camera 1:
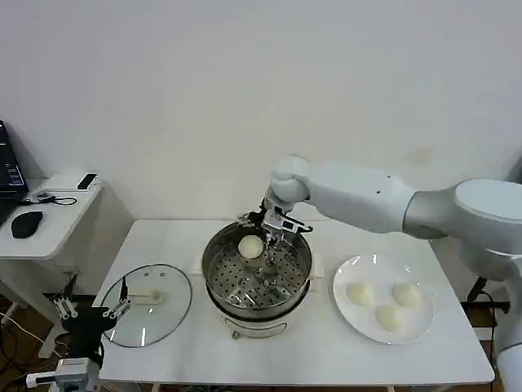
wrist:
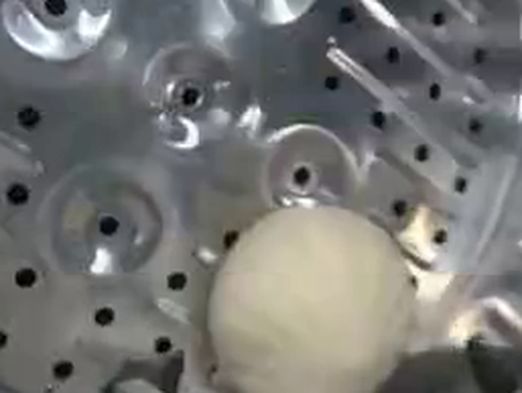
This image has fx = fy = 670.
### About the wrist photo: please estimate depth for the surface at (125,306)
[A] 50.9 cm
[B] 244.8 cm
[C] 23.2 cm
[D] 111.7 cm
[C]

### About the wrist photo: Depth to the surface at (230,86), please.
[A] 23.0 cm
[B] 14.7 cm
[A]

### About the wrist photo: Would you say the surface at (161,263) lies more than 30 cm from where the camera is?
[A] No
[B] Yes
[A]

